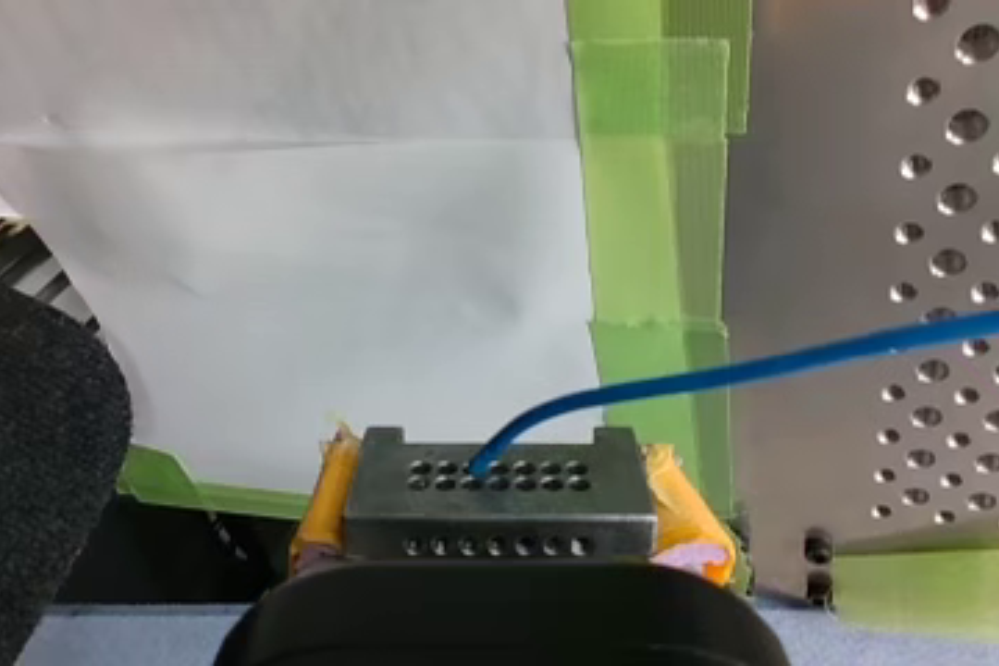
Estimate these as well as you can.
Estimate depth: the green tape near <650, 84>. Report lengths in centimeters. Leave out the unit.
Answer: 21.5
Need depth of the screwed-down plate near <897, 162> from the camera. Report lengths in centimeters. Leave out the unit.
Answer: 21.0
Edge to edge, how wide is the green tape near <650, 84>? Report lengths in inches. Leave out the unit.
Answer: 0.9
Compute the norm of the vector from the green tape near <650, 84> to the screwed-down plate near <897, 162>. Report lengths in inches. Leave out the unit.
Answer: 2.5
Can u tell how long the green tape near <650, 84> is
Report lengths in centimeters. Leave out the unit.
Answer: 3.7
